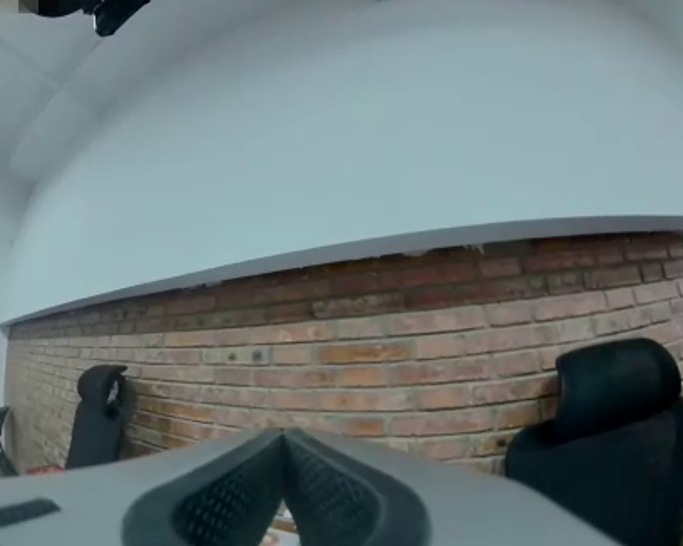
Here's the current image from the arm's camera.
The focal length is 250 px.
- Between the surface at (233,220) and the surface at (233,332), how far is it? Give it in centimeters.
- roughly 32.9 cm
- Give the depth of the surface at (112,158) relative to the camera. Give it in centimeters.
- roughly 101.0 cm
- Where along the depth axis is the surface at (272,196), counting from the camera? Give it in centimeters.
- roughly 64.1 cm
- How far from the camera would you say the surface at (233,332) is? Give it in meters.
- roughly 0.679 m
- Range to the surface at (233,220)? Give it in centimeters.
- roughly 64.1 cm
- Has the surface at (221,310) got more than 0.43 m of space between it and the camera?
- yes
